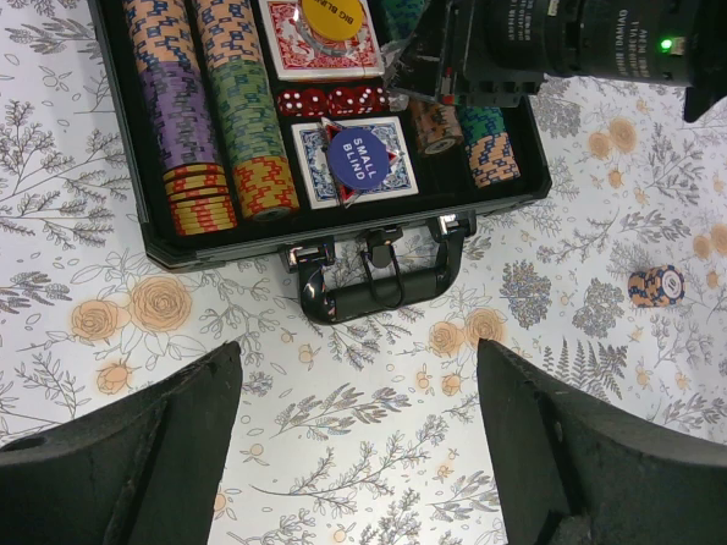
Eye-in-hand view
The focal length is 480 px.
The forward offset of the yellow button from the gripper's fingertips along the approach axis is 30 cm.
To center on the handle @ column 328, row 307, the arm must translate left.
Relative to my fingers, the yellow button is on my left.
Along the gripper's pointing direction, the handle lies ahead of the fingertips by 13 cm.
